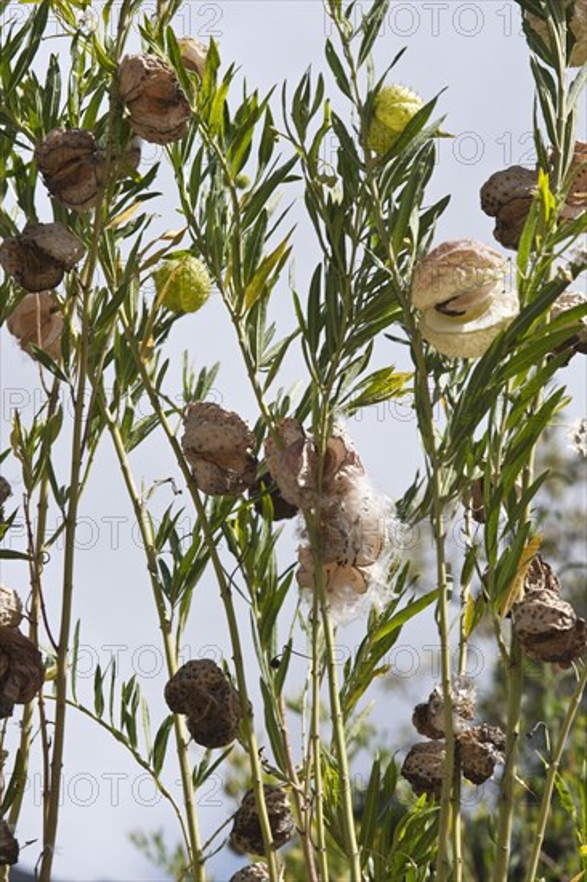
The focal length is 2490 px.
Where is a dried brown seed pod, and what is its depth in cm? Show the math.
Position in the image: (218, 449)
Edge pixels: (198, 401), (238, 493)
Apparent span = √((238 - 198)² + (493 - 401)²) = 100 px
Actual span ≈ 5.7 cm
Distance from the camera = focal length × actual span / apparent span = 2490 × 5.7 / 100 = 141.9 cm
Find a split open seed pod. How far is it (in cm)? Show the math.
Position in the image: (462, 297)
Edge pixels: (461, 239), (465, 356)
Apparent span = √((465 - 461)² + (356 - 239)²) = 117 px
Actual span ≈ 6.5 cm
Distance from the camera = focal length × actual span / apparent span = 2490 × 6.5 / 117 = 138.3 cm
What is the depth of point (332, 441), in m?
1.43
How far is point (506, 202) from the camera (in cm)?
145.1
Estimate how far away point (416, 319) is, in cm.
141.8
